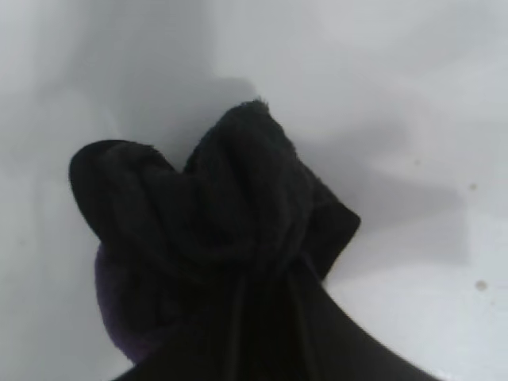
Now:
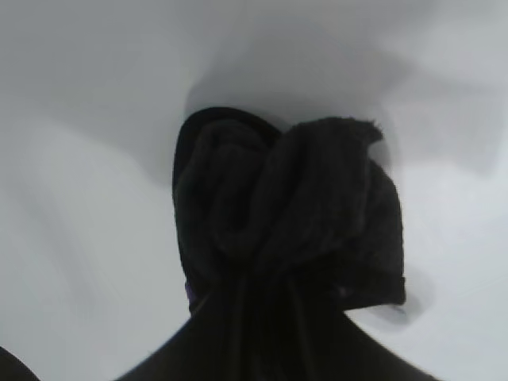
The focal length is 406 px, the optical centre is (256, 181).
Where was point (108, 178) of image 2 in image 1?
out of view
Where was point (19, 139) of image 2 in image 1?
out of view
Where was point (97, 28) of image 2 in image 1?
out of view
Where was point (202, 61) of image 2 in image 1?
out of view
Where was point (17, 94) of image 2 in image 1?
out of view
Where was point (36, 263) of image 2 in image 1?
out of view
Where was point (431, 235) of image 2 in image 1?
out of view
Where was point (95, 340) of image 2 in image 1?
out of view
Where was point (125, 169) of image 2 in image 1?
out of view
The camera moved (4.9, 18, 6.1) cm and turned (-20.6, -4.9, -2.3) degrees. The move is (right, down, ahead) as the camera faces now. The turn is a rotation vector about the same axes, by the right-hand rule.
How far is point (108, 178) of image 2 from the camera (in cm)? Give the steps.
In image 1: out of view, so can't triangulate
Depth ≈ 16.5 cm
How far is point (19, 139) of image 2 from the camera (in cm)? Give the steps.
In image 1: out of view, so can't triangulate
Depth ≈ 16.6 cm
